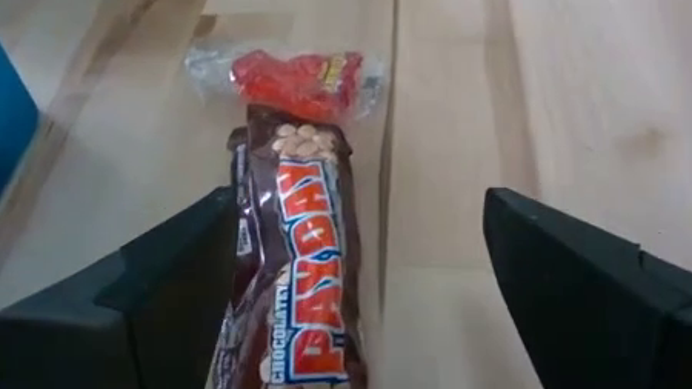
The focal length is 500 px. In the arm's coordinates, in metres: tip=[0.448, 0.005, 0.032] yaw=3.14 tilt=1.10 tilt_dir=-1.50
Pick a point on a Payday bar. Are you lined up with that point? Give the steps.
Payday bar: pixel (296, 243)
Spot straight below the gripper: (373, 278)
Gap right in the image: about -0.018 m
Gap up in the image: about 0.001 m
Image right, in the arm's axes = (cos(yaw), sin(yaw)) = (cos(3.14), sin(3.14)) = (-1.000, 0.002)
Image up, in the arm's axes = (-sin(yaw), cos(yaw)) = (-0.002, -1.000)
Move = gap right * image right + gap up * image up = -0.018 * (-1.000, 0.002) + 0.001 * (-0.002, -1.000) = (0.018, -0.001) m
Goal = tip + move = (0.448, 0.005) + (0.018, -0.001) = (0.466, 0.004) m
Length of the move = sqrt(0.018^2 + (-0.001)^2) = 0.018 m
Lined up (within 0.02 m)? 0.018 < 0.02, so yes
